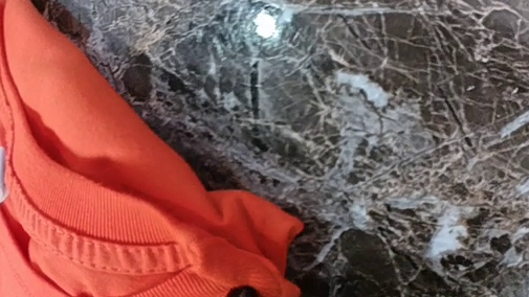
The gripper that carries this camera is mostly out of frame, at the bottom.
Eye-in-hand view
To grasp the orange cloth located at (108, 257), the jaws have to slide left.
